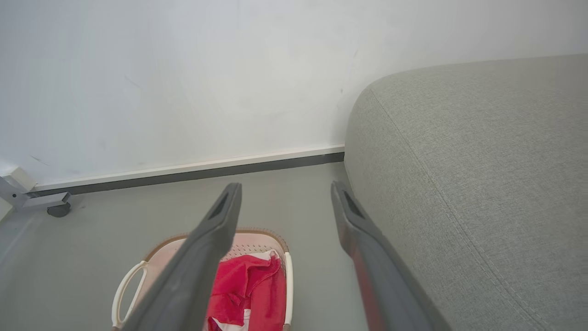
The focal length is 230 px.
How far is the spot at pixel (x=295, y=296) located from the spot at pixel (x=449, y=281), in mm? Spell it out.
Three hundred fifty-five millimetres
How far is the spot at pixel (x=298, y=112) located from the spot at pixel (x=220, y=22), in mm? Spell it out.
Two hundred eighty-three millimetres
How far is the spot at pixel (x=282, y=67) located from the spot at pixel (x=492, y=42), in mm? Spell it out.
Five hundred twenty-nine millimetres
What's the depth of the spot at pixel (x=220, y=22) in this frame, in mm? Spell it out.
Five hundred three millimetres
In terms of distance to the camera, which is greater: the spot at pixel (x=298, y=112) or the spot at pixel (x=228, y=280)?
The spot at pixel (x=298, y=112)
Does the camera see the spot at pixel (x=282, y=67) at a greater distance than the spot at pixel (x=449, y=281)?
Yes
